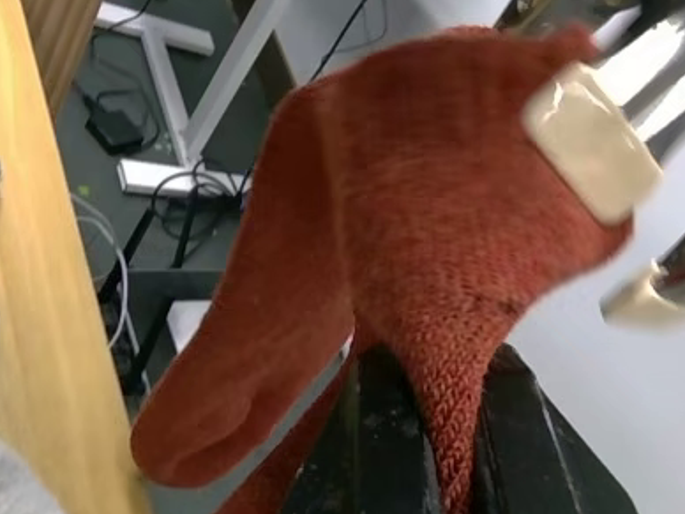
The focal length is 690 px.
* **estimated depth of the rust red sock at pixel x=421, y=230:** 0.08 m.
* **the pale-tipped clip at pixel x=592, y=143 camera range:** 0.08 m.
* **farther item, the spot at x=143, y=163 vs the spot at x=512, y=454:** The spot at x=143, y=163.
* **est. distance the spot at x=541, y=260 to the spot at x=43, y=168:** 0.30 m.
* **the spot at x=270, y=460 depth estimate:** 0.08 m.
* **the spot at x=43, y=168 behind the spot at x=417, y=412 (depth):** 0.26 m.
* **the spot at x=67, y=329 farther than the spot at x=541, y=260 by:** 0.20 m.
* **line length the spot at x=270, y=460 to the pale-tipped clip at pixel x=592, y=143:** 0.06 m.
